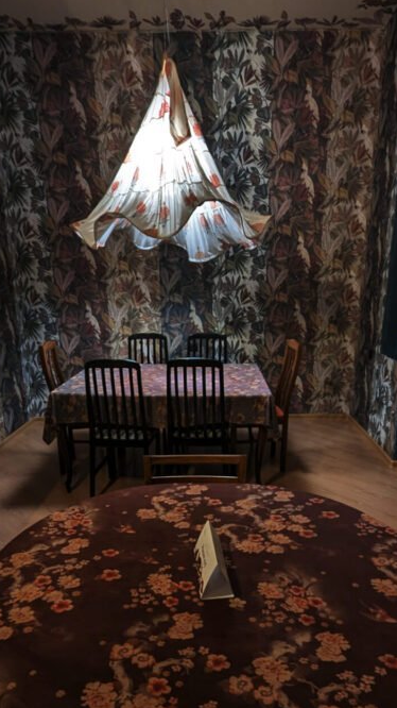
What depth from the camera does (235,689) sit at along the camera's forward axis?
734 millimetres

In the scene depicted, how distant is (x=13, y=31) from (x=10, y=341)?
2545 mm

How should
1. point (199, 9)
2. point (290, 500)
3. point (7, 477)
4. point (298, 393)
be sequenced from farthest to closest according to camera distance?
point (298, 393) → point (199, 9) → point (7, 477) → point (290, 500)

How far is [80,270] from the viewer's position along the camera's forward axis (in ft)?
14.9

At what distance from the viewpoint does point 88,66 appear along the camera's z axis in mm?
4294

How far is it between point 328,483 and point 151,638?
252 centimetres

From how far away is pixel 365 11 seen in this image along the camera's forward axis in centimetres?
395

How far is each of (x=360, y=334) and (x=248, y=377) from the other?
5.74ft

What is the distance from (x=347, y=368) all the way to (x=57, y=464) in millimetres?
2856

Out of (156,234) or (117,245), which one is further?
(117,245)

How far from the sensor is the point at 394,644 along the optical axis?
0.82 metres

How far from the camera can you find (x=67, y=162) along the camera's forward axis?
4.42 meters

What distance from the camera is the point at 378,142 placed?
4261 mm

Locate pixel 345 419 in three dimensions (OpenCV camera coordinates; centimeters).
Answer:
(145, 66, 458)

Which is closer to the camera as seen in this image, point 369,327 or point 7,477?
point 7,477

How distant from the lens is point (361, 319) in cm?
449

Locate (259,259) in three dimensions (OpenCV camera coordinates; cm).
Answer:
(57, -85, 451)

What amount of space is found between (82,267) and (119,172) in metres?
1.96

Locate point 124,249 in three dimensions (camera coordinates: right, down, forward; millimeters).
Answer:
(-684, -943, 4506)

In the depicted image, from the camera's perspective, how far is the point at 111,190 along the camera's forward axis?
2.66 m

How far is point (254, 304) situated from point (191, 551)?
360cm

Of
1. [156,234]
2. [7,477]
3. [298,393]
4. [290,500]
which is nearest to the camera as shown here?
[290,500]
